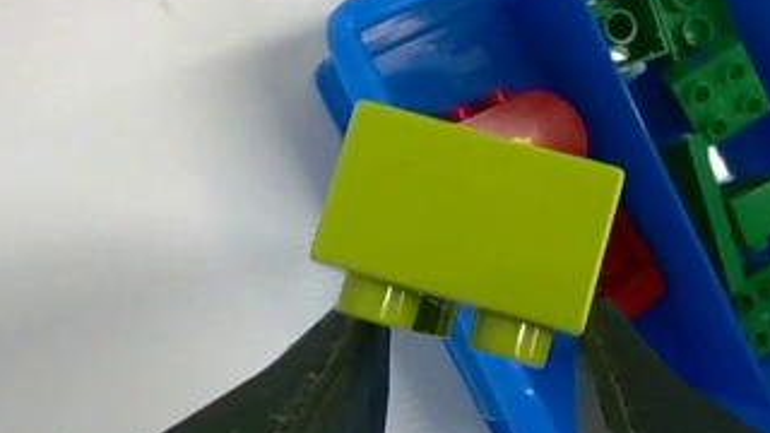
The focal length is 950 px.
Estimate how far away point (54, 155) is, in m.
0.32
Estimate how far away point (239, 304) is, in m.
0.34
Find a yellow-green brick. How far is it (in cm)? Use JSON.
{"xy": [468, 222], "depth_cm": 10.4}
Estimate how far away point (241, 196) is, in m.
0.34
